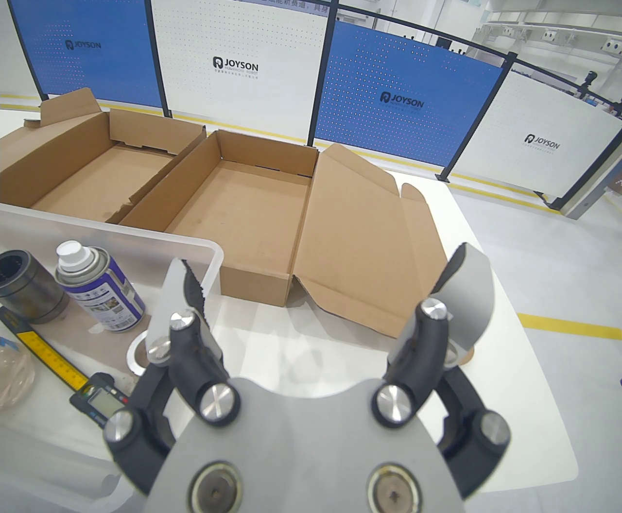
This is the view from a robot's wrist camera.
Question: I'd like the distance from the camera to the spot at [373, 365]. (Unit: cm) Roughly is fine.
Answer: 27 centimetres

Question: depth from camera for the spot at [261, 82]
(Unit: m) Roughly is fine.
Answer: 2.05 metres

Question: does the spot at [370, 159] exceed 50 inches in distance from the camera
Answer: yes

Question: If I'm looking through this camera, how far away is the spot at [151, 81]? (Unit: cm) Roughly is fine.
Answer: 209 centimetres

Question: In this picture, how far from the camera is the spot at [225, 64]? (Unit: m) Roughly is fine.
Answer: 1.97 metres

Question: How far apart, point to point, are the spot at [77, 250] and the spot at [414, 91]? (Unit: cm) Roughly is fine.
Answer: 246 centimetres

